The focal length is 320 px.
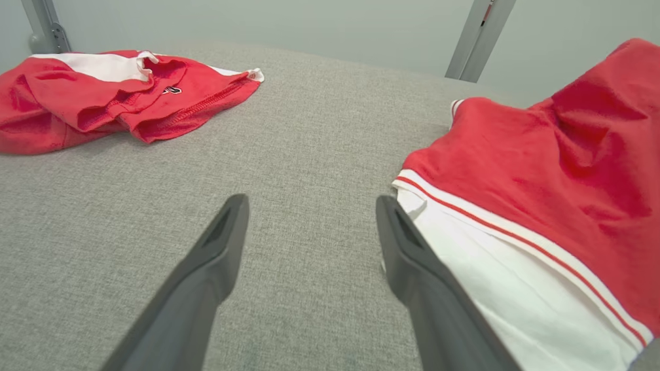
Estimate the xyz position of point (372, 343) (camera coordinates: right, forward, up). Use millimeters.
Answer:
(21, 163, -81)

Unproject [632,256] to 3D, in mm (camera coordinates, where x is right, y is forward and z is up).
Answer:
(181, 199, -43)

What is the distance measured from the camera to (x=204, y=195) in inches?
8.20

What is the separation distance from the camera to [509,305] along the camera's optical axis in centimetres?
18.3

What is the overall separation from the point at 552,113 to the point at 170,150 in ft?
1.03

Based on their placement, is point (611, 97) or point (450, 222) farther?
point (611, 97)

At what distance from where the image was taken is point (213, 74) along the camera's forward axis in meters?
0.32

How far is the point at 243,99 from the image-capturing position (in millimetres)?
301

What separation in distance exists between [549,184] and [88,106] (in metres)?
0.33

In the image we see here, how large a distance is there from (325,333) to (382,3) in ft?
2.24

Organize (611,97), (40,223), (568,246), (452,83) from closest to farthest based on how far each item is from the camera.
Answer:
(40,223) → (568,246) → (611,97) → (452,83)

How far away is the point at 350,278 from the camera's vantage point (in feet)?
0.60

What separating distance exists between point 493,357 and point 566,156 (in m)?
0.25

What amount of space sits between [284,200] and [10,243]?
16.7 centimetres

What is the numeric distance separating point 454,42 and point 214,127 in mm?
623

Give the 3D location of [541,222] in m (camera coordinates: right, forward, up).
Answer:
(0.136, 0.214, -0.024)

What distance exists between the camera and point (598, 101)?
25.5 cm

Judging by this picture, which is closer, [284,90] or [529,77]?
[284,90]

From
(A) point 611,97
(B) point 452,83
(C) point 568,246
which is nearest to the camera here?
(C) point 568,246

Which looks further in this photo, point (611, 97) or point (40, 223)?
point (611, 97)

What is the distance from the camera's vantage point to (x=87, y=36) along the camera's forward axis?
0.76 meters

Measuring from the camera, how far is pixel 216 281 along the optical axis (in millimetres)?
76

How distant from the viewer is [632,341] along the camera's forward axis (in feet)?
0.59
